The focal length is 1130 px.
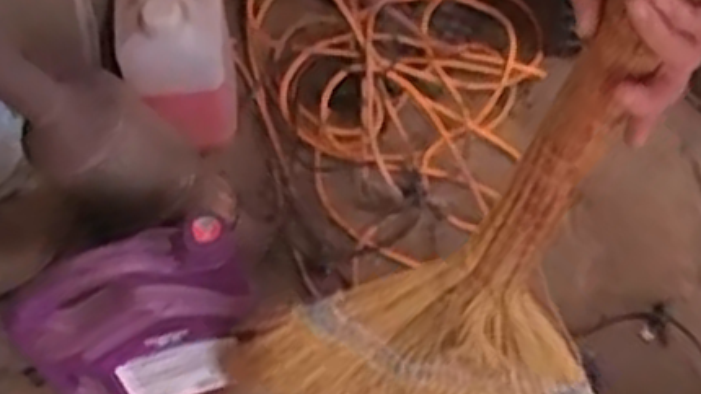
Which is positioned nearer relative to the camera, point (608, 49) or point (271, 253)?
point (608, 49)

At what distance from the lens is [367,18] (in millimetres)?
1403

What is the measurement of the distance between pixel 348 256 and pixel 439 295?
1.658ft

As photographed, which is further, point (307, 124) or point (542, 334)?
point (307, 124)

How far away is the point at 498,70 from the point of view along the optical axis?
142.5cm

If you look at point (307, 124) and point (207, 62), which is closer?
point (207, 62)

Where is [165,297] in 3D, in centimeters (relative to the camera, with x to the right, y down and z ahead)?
(-16.5, 9.0, 101.7)

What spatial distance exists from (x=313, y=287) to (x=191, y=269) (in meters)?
0.292

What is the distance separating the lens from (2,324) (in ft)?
3.457

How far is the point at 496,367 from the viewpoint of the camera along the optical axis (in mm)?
872

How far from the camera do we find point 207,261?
102.2 centimetres

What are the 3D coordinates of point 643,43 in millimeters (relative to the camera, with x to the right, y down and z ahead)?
(147, -77, 562)

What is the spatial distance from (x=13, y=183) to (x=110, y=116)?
209 millimetres

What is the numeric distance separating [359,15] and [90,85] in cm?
45.4

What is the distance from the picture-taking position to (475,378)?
2.948 ft

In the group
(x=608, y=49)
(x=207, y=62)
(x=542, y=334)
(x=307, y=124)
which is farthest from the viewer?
(x=307, y=124)

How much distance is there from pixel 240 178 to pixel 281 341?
0.455 m

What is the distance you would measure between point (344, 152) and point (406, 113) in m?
0.094

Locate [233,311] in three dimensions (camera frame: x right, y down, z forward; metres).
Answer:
(-0.109, 0.108, 1.069)

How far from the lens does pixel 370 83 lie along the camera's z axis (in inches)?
54.00

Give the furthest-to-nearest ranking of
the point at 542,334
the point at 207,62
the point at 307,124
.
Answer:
the point at 307,124
the point at 207,62
the point at 542,334

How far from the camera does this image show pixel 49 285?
3.309ft

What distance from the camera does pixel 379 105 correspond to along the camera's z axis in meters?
1.380
